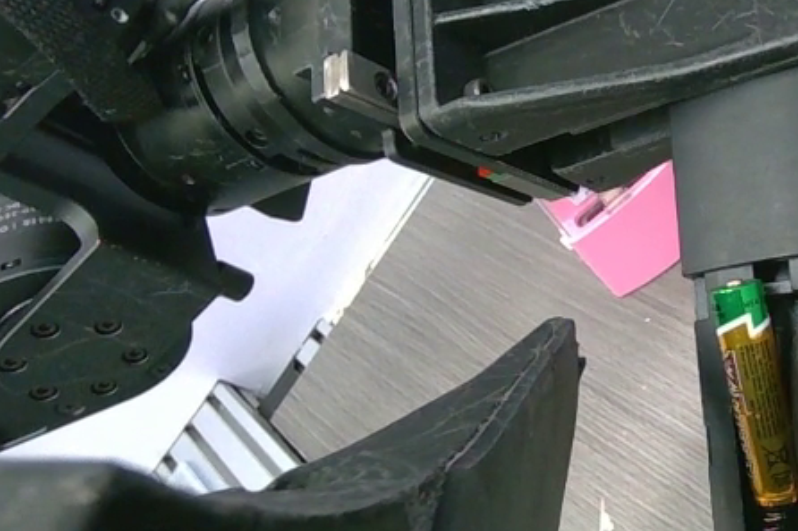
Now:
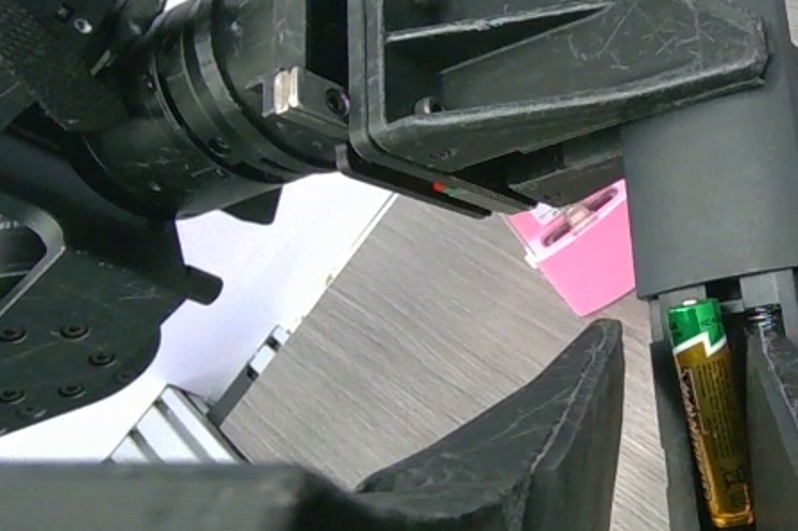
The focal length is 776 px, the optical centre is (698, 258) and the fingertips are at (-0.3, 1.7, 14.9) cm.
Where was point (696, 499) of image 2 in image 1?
[739, 479]
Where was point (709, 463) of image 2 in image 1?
[752, 443]
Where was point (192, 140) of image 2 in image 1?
[228, 131]
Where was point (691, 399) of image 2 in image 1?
[734, 380]
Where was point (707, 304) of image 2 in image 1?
[751, 285]
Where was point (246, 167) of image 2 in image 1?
[281, 158]
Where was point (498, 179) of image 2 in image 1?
[542, 164]
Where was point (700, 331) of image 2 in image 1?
[744, 312]
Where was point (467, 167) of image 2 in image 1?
[515, 150]
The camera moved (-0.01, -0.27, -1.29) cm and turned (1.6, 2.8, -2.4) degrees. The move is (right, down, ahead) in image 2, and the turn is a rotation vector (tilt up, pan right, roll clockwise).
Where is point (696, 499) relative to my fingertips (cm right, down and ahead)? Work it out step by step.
Same point in image 1: (739, 479)
Lens distortion: small
With the camera's turn undone = (739, 479) rotated by (-1.6, -2.8, 2.4) degrees = (691, 503)
Parallax in x = 691 − 696 = -5 px, too small to triangulate
Depth by eye ≈ 14.8 cm
Right of the camera = (x − centre x) × depth ÷ focal length = (696 − 698) × 14.8 ÷ 776 = 0.0 cm
Down from the camera = (y − centre y) × depth ÷ focal length = (499 − 258) × 14.8 ÷ 776 = 4.6 cm
From the fingertips = (right, down, depth) − fingertips = (0.0, 4.6, 14.8) − (-0.3, 1.7, 14.9) = (0.3, 2.9, -0.1) cm
Is that point where the fingertips would close? maybe
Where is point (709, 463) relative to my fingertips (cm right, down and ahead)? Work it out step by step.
Same point in image 1: (752, 443)
Lens distortion: small
With the camera's turn undone = (752, 443) rotated by (-1.6, -2.8, 2.4) degrees = (706, 467)
Parallax in y = 467 − 463 = 4 px, too small to triangulate
Depth by eye ≈ 14.5 cm
Right of the camera = (x − centre x) × depth ÷ focal length = (709 − 698) × 14.5 ÷ 776 = 0.2 cm
Down from the camera = (y − centre y) × depth ÷ focal length = (463 − 258) × 14.5 ÷ 776 = 3.8 cm
From the fingertips = (right, down, depth) − fingertips = (0.2, 3.8, 14.5) − (-0.3, 1.7, 14.9) = (0.5, 2.1, -0.4) cm
Is that point where the fingertips would close? maybe
